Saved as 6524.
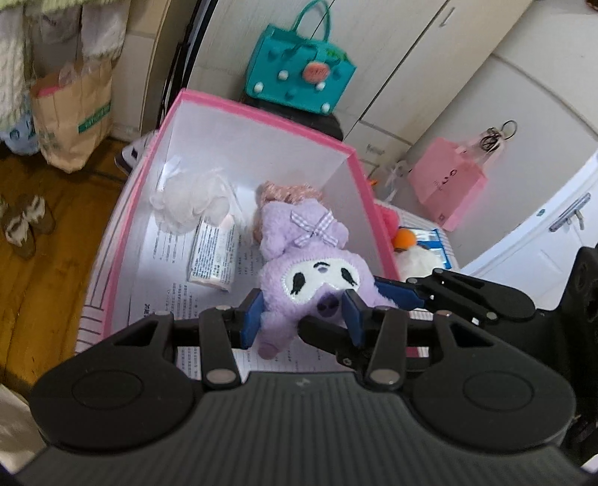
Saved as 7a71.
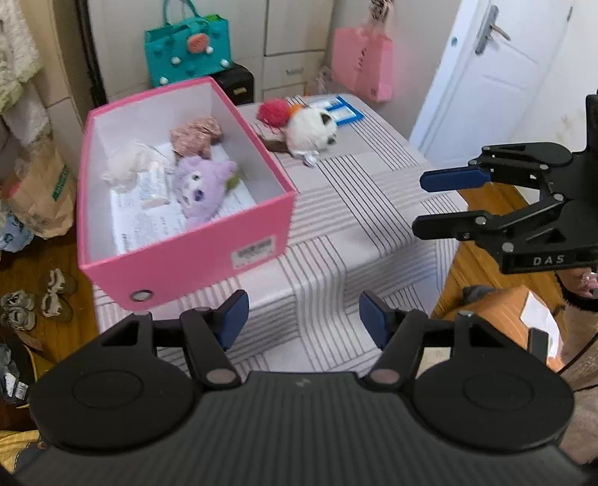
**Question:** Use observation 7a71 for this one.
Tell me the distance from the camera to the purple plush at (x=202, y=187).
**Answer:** About 31.8 cm.

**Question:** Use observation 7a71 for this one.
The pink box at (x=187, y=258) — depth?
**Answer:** It's roughly 23.8 cm from the lens.

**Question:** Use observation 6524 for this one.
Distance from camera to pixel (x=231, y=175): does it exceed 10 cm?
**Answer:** yes

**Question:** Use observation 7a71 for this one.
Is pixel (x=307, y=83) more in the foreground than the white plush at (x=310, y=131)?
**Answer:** no

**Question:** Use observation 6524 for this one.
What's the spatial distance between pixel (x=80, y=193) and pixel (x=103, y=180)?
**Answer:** Best guess: 12.2 cm.

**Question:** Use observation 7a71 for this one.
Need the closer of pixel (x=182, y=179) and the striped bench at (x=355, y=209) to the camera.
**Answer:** Pixel (x=182, y=179).

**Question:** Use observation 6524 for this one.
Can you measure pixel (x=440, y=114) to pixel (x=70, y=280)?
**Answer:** Roughly 167.0 cm in a straight line.

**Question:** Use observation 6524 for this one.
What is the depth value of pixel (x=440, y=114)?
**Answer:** Approximately 113.6 cm.

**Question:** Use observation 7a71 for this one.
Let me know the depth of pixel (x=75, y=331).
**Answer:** Estimated at 78.2 cm.

